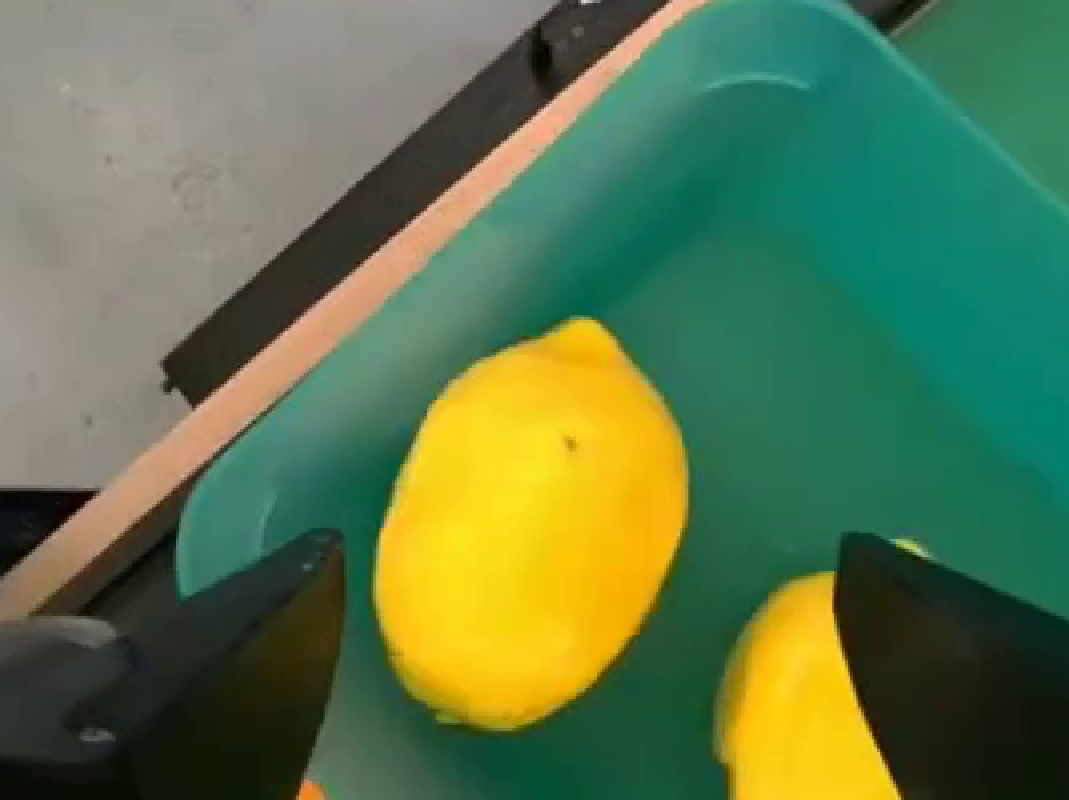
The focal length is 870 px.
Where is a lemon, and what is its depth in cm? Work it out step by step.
Pixel: (531, 529)
Edge pixels: (451, 718), (610, 337)
Span in pixels = √((610 − 451)² + (718 − 337)²) = 413 px
Real span ≈ 6.9 cm
Distance = focal length × real span ÷ span in pixels = 870 × 6.9 ÷ 413 = 14.5 cm
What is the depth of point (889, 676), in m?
0.092
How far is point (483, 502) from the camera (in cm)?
13.3
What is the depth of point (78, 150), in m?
1.251
